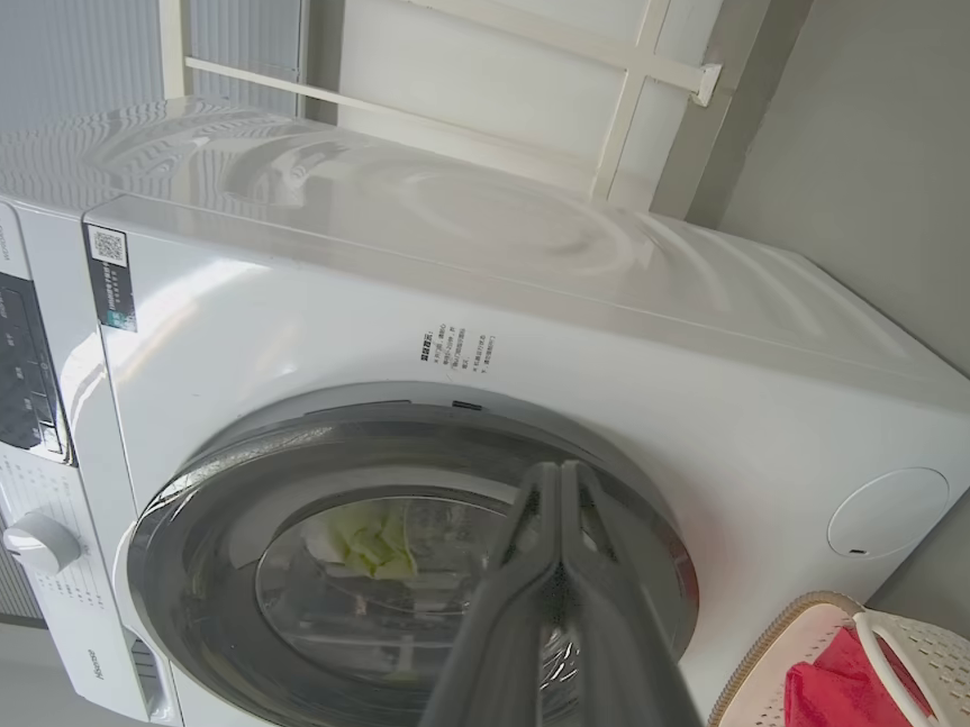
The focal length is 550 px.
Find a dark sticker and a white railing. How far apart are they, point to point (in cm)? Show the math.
Dark sticker: at (110, 280), depth: about 31.8 cm
White railing: at (635, 57), depth: about 90.4 cm
Difference in the image plane: about 63.6 cm
Depth difference = 90.4 - 31.8 = 58.6 cm
Distance = sqrt(difference in the image plane^2 + depth difference^2) = sqrt(63.6^2 + 58.6^2) = 86.5 cm
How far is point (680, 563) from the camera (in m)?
0.40
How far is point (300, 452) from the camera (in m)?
0.34
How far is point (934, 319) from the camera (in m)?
0.52
